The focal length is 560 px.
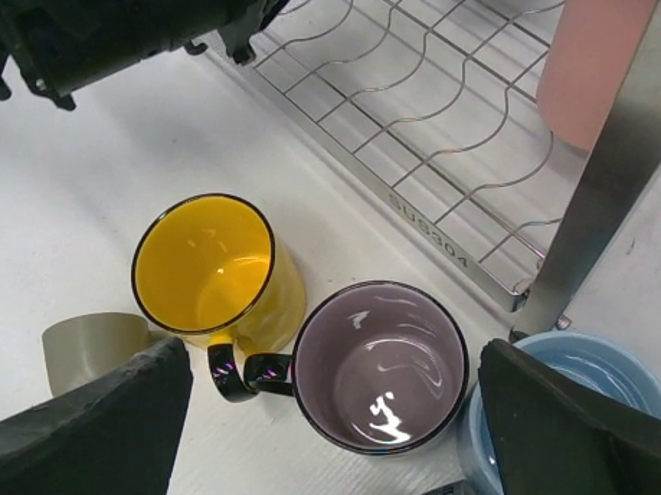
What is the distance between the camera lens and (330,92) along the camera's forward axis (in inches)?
18.34

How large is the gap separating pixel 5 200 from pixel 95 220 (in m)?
0.097

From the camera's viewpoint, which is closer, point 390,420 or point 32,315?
point 390,420

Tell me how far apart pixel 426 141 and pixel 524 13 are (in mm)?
139

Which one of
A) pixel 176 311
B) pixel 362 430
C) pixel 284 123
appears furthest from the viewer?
pixel 284 123

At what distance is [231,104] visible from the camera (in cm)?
48.3

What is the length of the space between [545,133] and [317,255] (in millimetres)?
188

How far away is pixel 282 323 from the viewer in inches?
13.83

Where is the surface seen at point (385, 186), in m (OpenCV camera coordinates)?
(0.039, -0.043, 0.399)

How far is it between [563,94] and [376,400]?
0.704 feet

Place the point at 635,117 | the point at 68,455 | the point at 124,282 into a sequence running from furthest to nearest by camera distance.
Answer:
the point at 124,282
the point at 635,117
the point at 68,455

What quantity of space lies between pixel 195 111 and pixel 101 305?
181mm

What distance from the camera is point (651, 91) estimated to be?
141mm

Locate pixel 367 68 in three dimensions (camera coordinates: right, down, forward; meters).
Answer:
(0.031, -0.146, 0.469)

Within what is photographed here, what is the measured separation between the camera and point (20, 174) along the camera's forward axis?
1.641ft

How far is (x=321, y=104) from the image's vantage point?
1.520 ft

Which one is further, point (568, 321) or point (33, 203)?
point (33, 203)

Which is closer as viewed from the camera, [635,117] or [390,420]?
[635,117]

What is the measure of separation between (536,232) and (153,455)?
32.2cm

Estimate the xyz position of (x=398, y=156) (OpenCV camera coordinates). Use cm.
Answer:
(5.1, -6.8, 42.8)

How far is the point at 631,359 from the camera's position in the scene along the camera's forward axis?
25.5 centimetres

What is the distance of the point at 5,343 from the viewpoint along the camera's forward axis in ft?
1.410

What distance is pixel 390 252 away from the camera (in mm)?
396
